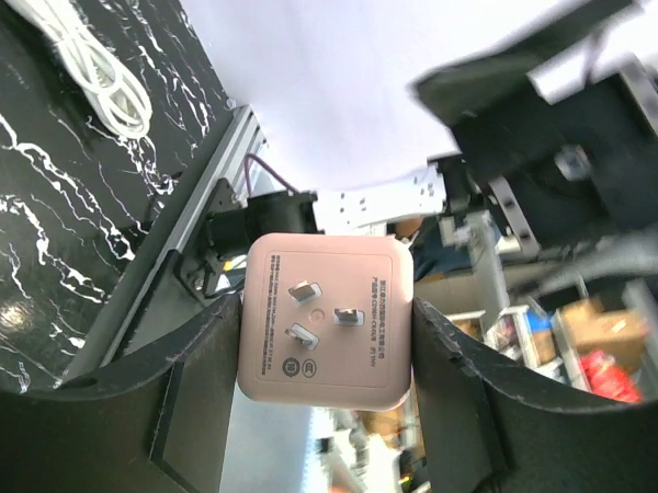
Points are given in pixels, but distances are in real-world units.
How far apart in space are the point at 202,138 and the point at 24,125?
0.277 m

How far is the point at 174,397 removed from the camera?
3.43 inches

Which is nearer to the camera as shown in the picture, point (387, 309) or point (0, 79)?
point (387, 309)

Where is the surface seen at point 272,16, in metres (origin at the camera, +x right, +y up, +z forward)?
(-0.089, 0.360, 0.667)

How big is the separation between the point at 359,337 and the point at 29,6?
0.403 m

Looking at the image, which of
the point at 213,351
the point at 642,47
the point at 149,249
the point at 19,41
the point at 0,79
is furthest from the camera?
the point at 642,47

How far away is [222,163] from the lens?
647 mm

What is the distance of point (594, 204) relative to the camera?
22.4 cm

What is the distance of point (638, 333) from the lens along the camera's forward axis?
2.597 metres

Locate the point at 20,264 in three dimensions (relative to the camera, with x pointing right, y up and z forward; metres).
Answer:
(-0.235, -0.014, 0.324)

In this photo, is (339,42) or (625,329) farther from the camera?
(625,329)

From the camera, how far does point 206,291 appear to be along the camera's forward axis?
54.0cm

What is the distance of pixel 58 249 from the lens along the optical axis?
0.358 meters

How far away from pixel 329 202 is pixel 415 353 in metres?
0.408

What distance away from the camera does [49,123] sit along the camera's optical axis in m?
0.370

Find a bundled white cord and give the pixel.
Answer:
(94, 64)

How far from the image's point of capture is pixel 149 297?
447mm

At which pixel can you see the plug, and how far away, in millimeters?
(328, 320), 139 millimeters

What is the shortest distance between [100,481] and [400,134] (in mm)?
793
